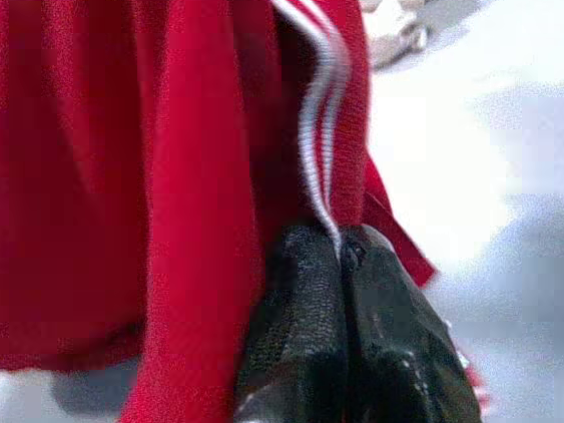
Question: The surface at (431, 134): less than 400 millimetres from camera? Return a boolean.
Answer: True

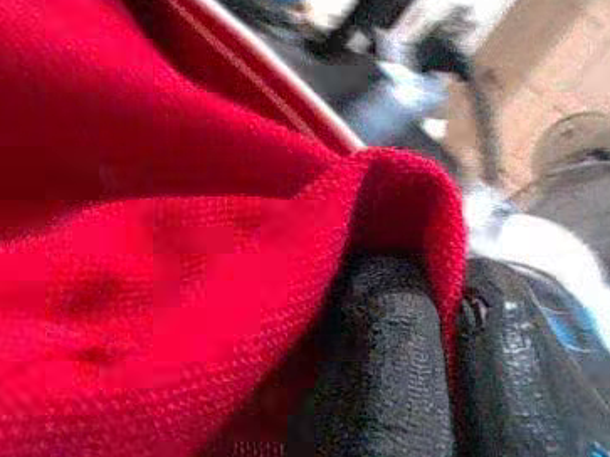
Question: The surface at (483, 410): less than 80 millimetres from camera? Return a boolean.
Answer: True

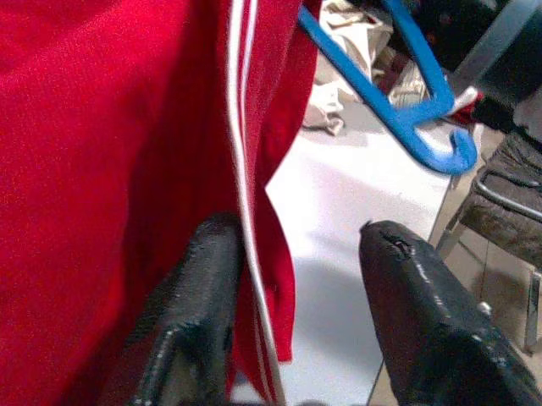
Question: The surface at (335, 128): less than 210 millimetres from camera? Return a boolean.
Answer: False

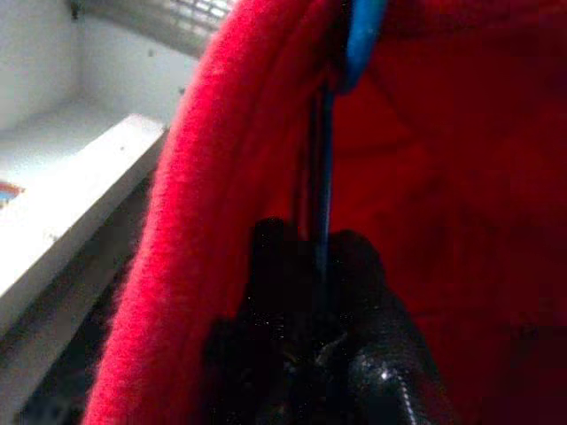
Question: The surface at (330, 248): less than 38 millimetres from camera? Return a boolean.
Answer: False

